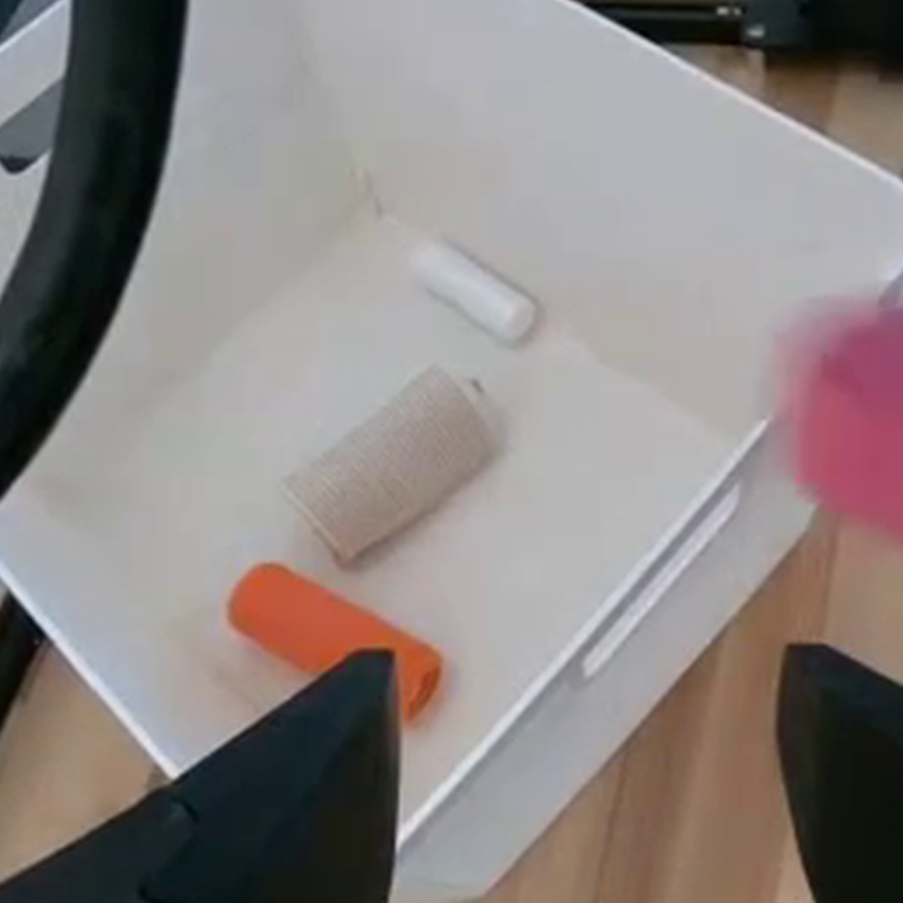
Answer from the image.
**Looking at the beige gauze roll, how wide is it in inches? Number only.**
2.2

**Could you tell me how long the beige gauze roll is in the real world in inches? Number only.**
4.2

**What is the distance between the camera and the orange cloth-wrapped cylinder near [295, 617] in inches? Number only.**
21.8

